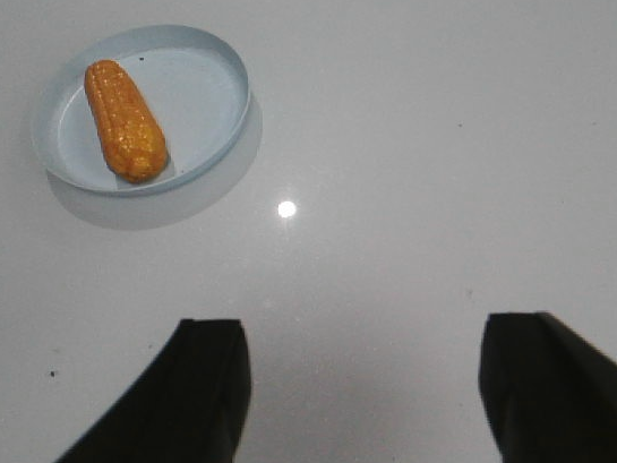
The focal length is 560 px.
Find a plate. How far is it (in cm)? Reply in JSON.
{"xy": [190, 77], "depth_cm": 51.1}
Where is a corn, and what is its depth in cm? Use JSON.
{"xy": [130, 134], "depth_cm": 42.5}
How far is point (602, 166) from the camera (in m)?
0.437
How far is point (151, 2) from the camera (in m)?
0.571
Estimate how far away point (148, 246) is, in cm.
42.1
